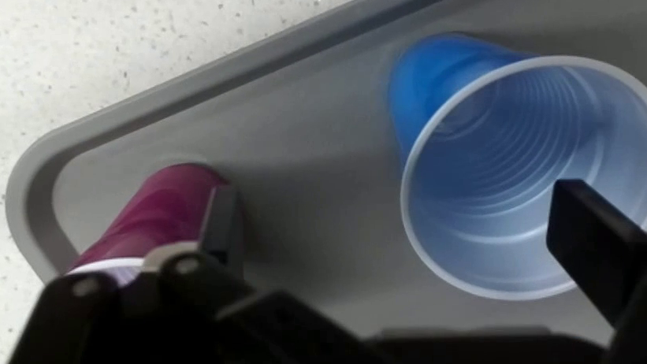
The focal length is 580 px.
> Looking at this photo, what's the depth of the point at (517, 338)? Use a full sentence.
The range from the camera to the point at (517, 338) is 10.2 cm.
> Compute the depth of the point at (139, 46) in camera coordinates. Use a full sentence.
Measured from the camera, the point at (139, 46) is 28.8 cm away.
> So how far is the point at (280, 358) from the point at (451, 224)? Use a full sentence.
The actual distance between the point at (280, 358) and the point at (451, 224) is close to 18.5 cm.
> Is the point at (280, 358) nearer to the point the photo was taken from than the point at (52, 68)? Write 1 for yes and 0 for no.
1
